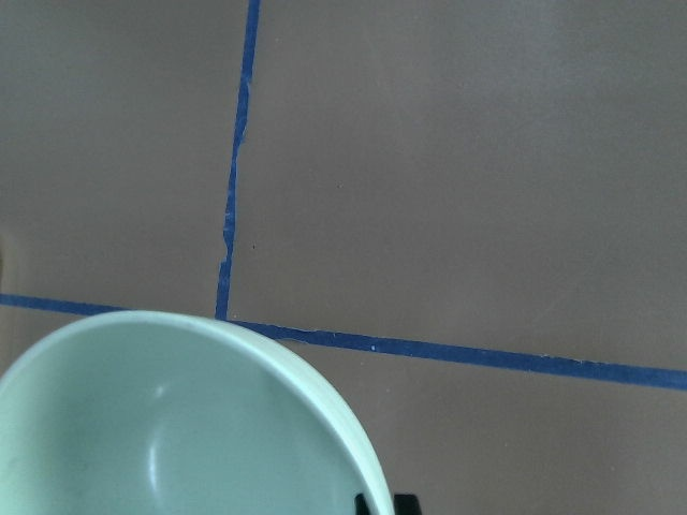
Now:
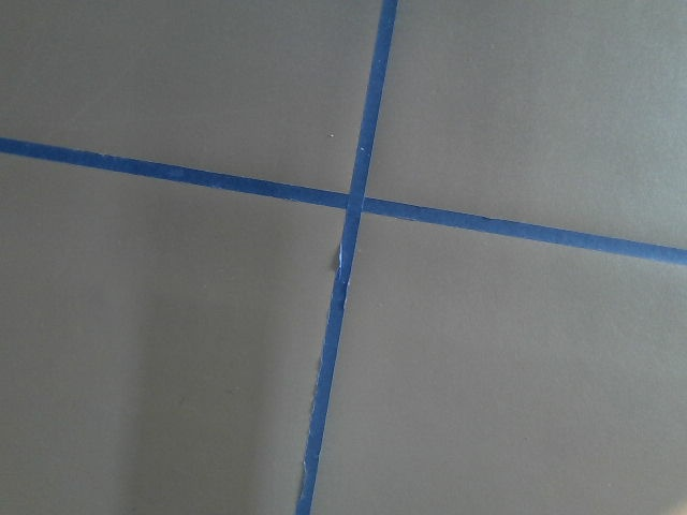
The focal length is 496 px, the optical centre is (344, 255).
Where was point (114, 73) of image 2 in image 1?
[583, 263]
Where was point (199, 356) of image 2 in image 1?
out of view
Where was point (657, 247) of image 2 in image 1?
out of view
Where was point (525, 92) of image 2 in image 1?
out of view
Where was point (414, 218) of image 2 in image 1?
out of view
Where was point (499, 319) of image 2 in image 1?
out of view
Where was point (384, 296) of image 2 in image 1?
out of view
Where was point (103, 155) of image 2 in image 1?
[579, 360]
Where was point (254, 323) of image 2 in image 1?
out of view
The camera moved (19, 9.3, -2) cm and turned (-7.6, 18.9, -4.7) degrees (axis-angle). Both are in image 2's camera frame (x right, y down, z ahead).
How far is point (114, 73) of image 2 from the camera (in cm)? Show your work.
Match in image 1: (583, 263)
Lens distortion: small
Corrected for the turn = (583, 263) rotated by (7.6, -18.9, 4.7) degrees = (405, 210)
Shift in x = 405 - 114 = 291 px
Pixels from centre = 405 - 344 = 61 px
Depth = (focal length * move right - pixels from centre * move ahead) / shift = (496 * 19 - 61 * (-2)) / 291 = (9424 - (-122)) / 291 = 9546 / 291 = 32.8 cm
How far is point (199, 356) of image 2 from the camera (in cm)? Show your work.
Match in image 1: out of view, so can't triangulate
Estimated depth: about 33.5 cm
